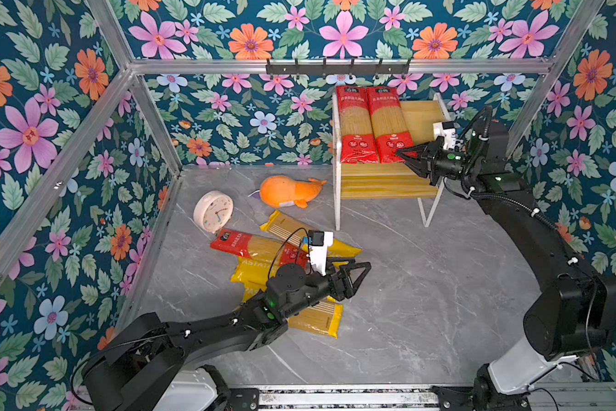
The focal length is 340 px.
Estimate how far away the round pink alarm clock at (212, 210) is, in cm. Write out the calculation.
Physical span ≈ 12.5 cm
Endpoints: (203, 229), (222, 192)
Span in pixels = √((222 − 203)² + (229 − 192)²) = 42 px
Depth = focal length × physical span ÷ span in pixels = 340 × 12.5 ÷ 42 = 101.2 cm
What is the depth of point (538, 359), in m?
0.516
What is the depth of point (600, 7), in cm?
81.1
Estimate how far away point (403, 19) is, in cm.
86.3
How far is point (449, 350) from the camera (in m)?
0.837
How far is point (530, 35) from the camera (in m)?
0.896
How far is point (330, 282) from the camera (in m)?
0.688
